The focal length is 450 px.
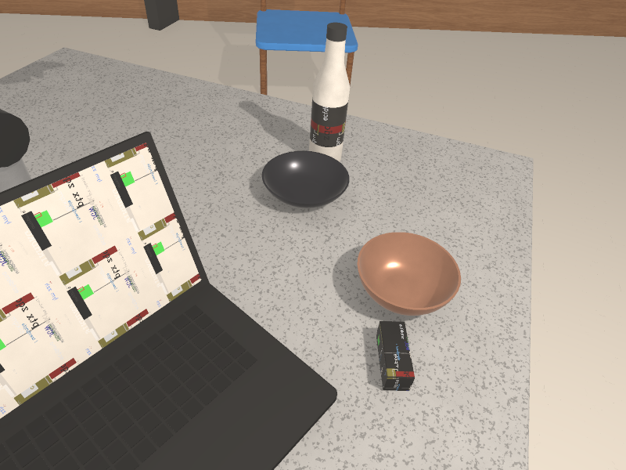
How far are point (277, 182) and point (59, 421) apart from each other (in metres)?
0.45

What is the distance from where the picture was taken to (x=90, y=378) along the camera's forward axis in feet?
1.59

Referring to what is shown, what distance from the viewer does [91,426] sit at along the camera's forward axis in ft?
1.47

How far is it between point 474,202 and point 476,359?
30.7 cm

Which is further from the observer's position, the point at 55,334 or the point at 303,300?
the point at 303,300

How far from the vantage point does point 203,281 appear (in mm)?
584

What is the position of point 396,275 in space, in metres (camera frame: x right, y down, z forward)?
(0.116, 0.056, 0.629)

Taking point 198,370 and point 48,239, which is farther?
point 198,370

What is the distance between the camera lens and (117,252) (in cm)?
49.0

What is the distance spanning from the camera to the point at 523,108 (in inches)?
102.35

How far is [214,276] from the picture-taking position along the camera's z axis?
61.2 cm

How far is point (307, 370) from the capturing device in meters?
0.51

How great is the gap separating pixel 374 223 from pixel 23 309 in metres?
0.47

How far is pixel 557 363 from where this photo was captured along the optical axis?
1.40 meters

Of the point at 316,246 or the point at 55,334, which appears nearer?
the point at 55,334

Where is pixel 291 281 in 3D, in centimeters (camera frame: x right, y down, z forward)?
(-2.9, 6.3, 61.4)

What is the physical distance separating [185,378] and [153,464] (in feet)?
0.29
